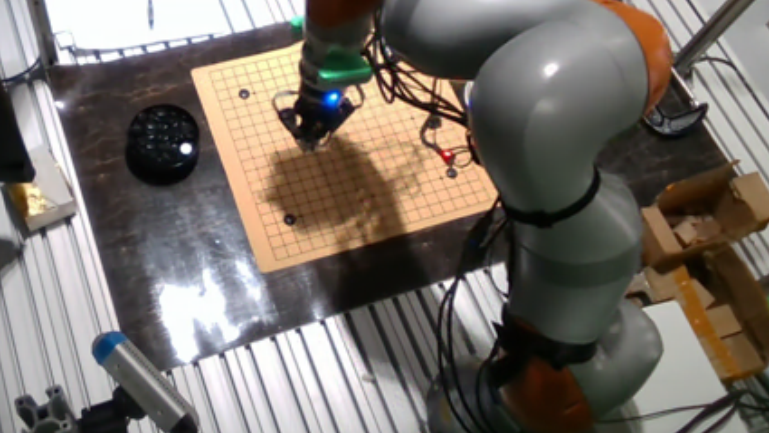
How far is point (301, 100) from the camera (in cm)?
129.8
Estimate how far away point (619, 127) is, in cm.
80.2
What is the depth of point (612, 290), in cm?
89.2
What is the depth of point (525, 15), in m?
0.875
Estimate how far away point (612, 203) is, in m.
0.847
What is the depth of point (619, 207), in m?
0.854
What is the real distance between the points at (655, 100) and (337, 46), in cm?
47.2
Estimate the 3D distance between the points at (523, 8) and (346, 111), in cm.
49.7
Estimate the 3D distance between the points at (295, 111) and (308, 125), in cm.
4.0
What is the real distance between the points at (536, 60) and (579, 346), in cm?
34.1
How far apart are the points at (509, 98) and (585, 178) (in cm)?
12.1
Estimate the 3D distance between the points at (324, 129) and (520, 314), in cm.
51.5
